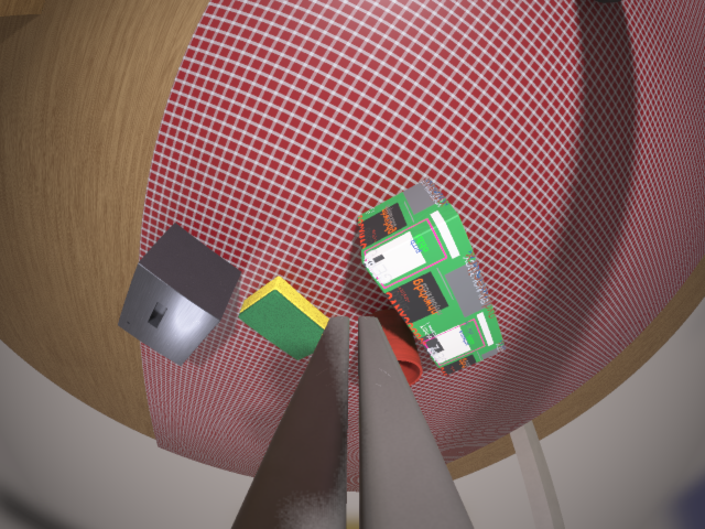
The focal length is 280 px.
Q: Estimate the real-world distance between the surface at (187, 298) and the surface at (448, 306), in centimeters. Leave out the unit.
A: 22
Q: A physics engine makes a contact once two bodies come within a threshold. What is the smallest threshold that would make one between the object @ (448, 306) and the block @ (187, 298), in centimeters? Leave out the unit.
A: 14
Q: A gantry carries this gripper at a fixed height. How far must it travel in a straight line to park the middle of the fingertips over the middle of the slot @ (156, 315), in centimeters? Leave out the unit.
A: 21
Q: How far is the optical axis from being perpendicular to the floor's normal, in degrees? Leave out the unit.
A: 55
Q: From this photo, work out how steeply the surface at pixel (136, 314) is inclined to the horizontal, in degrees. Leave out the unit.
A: 0
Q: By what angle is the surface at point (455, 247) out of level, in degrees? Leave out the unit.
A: 0
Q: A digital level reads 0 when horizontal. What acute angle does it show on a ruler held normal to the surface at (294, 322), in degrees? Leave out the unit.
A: 90
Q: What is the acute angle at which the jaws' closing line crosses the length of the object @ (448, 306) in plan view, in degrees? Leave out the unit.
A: 58
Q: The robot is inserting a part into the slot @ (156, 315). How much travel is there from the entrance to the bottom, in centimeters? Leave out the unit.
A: 1
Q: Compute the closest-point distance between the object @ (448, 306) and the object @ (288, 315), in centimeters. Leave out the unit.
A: 10
